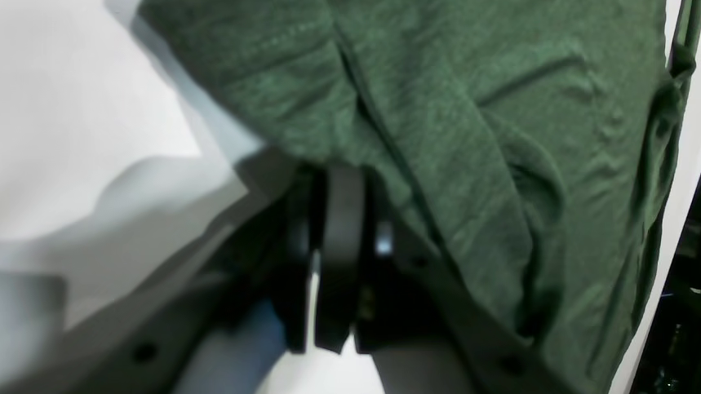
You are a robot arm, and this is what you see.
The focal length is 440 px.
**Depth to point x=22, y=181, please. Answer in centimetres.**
8.4 centimetres.

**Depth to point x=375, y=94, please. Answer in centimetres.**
13.8 centimetres.

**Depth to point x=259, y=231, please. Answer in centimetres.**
9.4 centimetres.

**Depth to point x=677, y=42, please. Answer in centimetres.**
43.1 centimetres.

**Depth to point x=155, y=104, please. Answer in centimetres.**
10.0 centimetres.

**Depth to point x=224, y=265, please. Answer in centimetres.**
8.3 centimetres.

